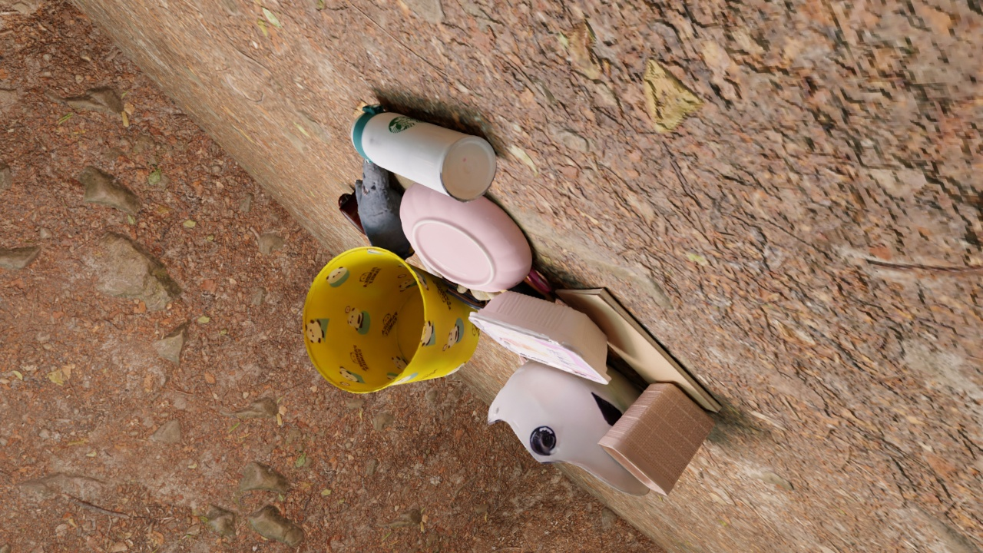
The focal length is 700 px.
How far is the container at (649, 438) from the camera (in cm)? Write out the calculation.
Opposite edges: (693, 400), (630, 472)
Real size ~ 12.1 cm
Apparent size = sqrt((693 - 630)**2 + (472 - 400)**2) = 96 px
Distance from the camera = focal length * real size / apparent size = 700 * 12.1 / 96 = 88.2 cm
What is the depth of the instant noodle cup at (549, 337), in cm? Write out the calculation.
Opposite edges: (470, 313), (606, 361)
Real size ~ 19.0 cm
Apparent size = sqrt((606 - 470)**2 + (361 - 313)**2) = 144 px
Distance from the camera = focal length * real size / apparent size = 700 * 19.0 / 144 = 92.4 cm
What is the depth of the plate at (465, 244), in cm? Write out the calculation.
Opposite edges: (402, 228), (532, 253)
Real size ~ 17.0 cm
Apparent size = sqrt((532 - 402)**2 + (253 - 228)**2) = 132 px
Distance from the camera = focal length * real size / apparent size = 700 * 17.0 / 132 = 90.2 cm
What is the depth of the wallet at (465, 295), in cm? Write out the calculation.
Opposite edges: (440, 279), (485, 306)
Real size ~ 8.7 cm
Apparent size = sqrt((485 - 440)**2 + (306 - 279)**2) = 52 px
Distance from the camera = focal length * real size / apparent size = 700 * 8.7 / 52 = 117.1 cm
